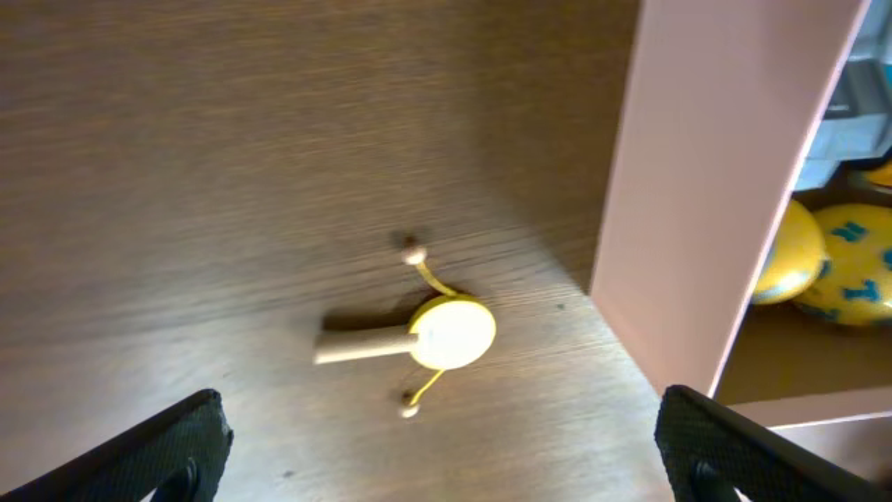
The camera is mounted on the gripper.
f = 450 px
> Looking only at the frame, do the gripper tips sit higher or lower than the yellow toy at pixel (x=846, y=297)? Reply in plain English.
In the frame, the gripper tips appear lower than the yellow toy at pixel (x=846, y=297).
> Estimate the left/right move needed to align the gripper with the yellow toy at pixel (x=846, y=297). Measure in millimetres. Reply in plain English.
Lining my fingers up with the yellow toy at pixel (x=846, y=297) takes a sideways move of 199 mm right.
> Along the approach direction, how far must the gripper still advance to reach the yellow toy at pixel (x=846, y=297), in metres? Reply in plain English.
Depth-wise, along the approach, the yellow toy at pixel (x=846, y=297) lies in front of the fingers by 0.120 m.
